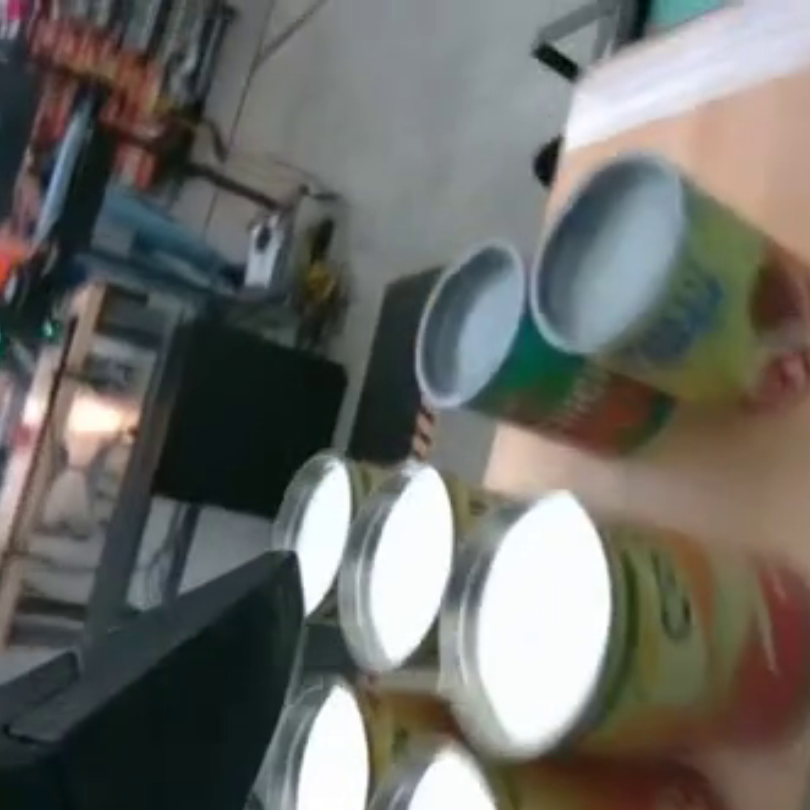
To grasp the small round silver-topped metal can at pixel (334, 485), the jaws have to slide left.
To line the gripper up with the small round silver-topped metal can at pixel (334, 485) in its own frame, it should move 8 cm left and 7 cm down.
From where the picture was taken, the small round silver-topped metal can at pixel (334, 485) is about 31 cm away.
